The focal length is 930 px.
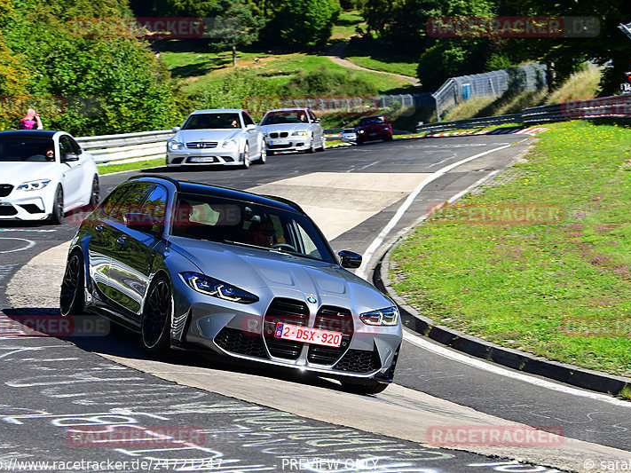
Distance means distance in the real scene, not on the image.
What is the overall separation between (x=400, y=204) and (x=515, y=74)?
4611 cm

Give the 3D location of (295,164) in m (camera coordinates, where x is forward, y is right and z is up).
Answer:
(28.89, -0.60, 2.22)

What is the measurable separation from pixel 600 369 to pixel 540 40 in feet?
136

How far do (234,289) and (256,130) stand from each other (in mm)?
21892

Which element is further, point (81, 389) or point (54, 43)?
point (54, 43)

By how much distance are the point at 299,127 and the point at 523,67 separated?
112 feet

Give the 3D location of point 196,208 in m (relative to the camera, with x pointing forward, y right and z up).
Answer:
(8.53, -1.08, 0.25)

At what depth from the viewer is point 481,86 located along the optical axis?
65762mm

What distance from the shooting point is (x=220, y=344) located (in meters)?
7.20

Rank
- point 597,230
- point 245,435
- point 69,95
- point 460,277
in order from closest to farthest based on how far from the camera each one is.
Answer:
point 245,435
point 460,277
point 597,230
point 69,95

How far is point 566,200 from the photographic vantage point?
19.1m

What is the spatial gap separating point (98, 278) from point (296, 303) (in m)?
2.45

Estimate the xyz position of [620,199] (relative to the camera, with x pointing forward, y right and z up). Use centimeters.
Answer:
(1884, 619, 76)

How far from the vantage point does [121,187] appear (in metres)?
9.77

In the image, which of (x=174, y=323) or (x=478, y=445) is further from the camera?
(x=174, y=323)

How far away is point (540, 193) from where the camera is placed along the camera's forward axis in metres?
19.9

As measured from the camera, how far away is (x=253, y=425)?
5.55 m

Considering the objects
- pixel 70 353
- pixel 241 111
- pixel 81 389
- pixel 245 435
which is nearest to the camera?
pixel 245 435

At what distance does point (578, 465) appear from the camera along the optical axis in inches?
213

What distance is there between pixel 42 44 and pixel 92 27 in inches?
106

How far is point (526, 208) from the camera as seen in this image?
1847 cm

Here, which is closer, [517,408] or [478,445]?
[478,445]

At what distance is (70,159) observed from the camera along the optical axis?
53.8ft
